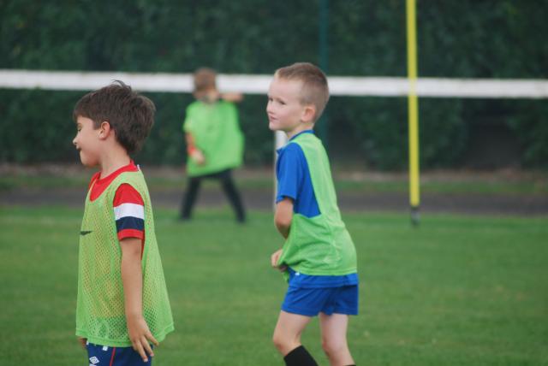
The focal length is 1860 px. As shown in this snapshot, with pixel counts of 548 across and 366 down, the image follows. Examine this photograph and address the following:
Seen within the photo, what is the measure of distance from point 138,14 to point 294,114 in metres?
21.2

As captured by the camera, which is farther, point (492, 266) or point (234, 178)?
point (234, 178)

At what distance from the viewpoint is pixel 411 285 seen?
51.1 feet

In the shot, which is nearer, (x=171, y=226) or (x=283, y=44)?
(x=171, y=226)

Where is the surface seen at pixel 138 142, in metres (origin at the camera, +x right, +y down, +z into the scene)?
(-0.53, -0.16, 7.23)

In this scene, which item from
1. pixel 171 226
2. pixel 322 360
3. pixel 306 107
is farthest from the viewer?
pixel 171 226

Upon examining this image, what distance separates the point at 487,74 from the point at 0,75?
7451mm

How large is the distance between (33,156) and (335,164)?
4827 mm

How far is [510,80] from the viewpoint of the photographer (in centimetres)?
2597

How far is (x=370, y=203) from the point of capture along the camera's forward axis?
2672 centimetres

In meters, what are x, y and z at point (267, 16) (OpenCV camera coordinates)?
(-0.10, -2.62, 29.20)

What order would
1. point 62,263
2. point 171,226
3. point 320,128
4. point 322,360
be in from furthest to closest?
point 320,128 > point 171,226 > point 62,263 > point 322,360

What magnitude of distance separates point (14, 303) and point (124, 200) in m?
7.13

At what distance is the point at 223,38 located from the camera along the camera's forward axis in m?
29.4

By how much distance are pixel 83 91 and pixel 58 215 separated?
5242 mm

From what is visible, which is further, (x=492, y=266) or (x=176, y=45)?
(x=176, y=45)

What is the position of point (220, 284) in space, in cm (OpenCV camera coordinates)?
(-45, 86, 1569)

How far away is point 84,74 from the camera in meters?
26.6

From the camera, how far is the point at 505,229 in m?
22.0

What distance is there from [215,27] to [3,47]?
11.0ft

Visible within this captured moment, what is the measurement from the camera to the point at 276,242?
1984 centimetres

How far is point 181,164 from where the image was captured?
2983 centimetres

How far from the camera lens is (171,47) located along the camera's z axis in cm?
2953
